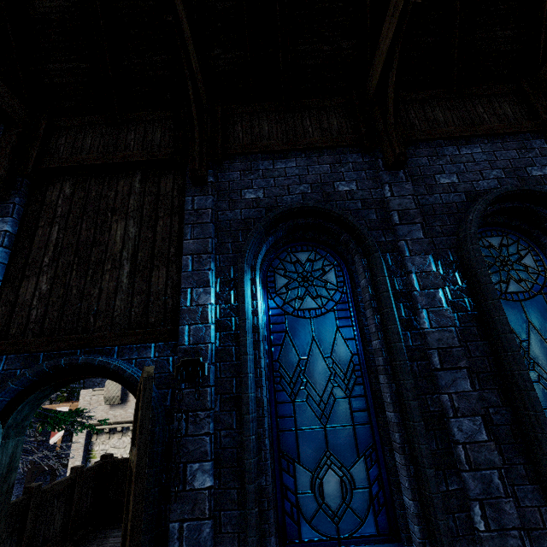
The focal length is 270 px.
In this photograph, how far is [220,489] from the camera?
2846 mm

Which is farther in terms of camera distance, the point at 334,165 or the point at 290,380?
the point at 334,165

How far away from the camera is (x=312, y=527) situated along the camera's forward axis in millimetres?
3029

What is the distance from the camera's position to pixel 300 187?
422cm

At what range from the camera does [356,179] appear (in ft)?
13.9

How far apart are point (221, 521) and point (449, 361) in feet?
9.80

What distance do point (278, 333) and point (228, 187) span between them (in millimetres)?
2346

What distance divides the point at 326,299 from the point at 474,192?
277 centimetres

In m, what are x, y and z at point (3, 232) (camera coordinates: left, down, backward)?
(3.91, -0.59, -3.96)

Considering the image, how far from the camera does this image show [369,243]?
11.6 ft

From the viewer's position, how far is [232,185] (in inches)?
168

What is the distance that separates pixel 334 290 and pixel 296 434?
196 centimetres

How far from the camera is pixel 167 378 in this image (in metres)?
3.35

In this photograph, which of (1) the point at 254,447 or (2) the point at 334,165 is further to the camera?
(2) the point at 334,165

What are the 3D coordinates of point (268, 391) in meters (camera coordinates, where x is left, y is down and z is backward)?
(0.06, 1.52, -3.55)

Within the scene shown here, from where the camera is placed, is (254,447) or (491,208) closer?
(254,447)

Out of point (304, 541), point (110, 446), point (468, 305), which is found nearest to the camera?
point (304, 541)

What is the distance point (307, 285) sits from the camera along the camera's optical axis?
4059 mm

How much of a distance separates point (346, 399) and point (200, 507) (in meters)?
1.97

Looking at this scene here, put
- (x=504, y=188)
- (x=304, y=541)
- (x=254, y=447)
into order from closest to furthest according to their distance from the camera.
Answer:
(x=254, y=447) → (x=304, y=541) → (x=504, y=188)

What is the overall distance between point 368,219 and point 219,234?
86.1 inches

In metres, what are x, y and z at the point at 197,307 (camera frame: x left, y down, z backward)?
(0.98, 0.43, -3.49)

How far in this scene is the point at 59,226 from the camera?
163 inches
